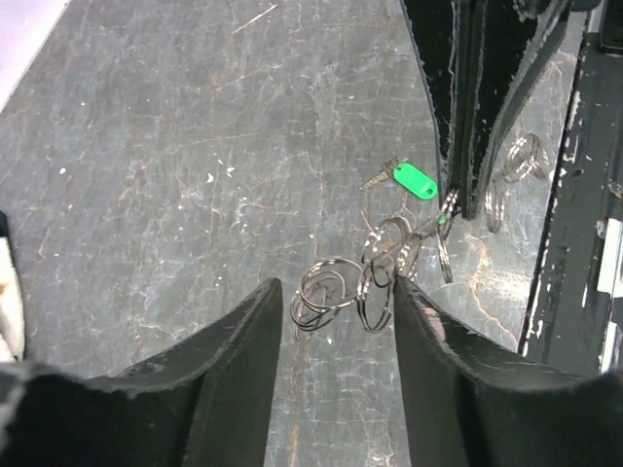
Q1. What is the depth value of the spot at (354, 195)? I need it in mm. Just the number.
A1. 432

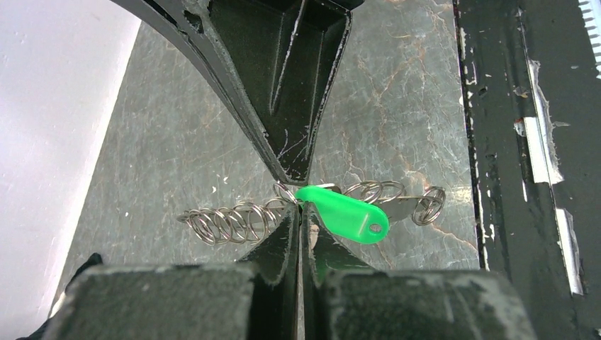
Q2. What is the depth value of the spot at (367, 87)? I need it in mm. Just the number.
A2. 407

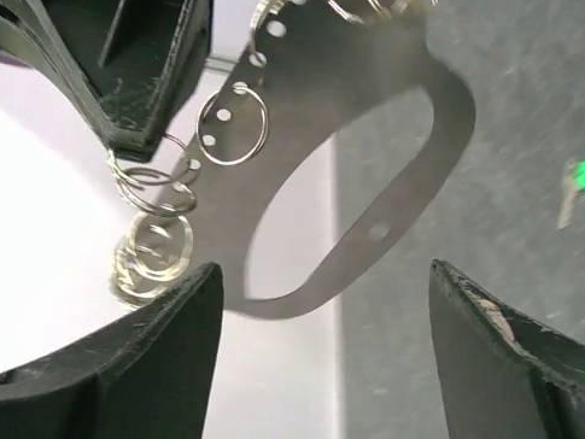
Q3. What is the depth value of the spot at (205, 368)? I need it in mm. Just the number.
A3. 131

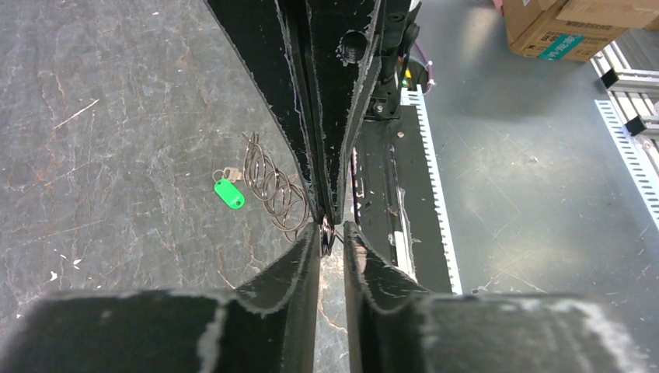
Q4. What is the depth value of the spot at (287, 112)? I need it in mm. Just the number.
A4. 108

